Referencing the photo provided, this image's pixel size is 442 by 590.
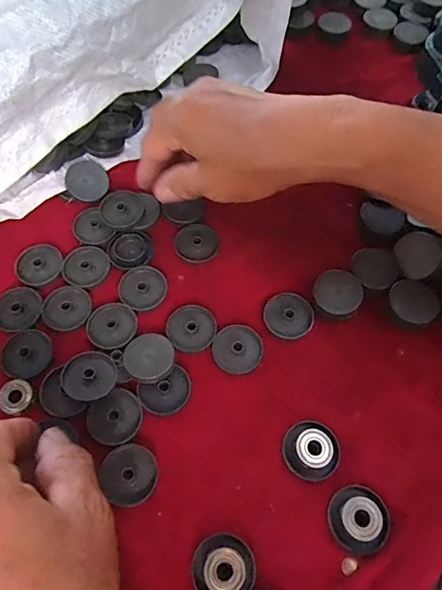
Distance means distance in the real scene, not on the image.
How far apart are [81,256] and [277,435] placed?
0.187 metres

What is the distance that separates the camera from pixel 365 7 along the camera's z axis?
17.61 inches

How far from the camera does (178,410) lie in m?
0.278

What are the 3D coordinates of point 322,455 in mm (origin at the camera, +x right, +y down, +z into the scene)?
(60, 94, 258)

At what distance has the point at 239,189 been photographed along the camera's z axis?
0.843 ft

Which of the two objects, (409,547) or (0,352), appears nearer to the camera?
(409,547)

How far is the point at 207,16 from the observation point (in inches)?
14.18

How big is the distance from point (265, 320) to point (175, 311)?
0.204 feet

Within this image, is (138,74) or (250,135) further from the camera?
(138,74)

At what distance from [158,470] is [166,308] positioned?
10.5cm

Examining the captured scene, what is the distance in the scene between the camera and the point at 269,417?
27.9cm

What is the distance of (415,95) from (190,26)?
8.28 inches

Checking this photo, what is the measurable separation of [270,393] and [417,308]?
0.379 ft

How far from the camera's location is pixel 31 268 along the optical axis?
319 millimetres

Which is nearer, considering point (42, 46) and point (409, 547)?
point (409, 547)

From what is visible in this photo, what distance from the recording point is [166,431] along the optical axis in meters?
0.272

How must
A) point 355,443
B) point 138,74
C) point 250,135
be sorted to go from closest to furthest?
point 250,135 → point 355,443 → point 138,74

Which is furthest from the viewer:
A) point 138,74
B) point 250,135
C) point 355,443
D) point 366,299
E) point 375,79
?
point 375,79

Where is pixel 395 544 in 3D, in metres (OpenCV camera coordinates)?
(0.097, 0.139, 0.246)

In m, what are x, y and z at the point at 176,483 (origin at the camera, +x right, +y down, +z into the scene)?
(-0.026, 0.111, 0.259)

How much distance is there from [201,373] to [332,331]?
0.093 metres

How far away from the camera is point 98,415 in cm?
27.2

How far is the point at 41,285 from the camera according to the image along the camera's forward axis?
31.4 cm
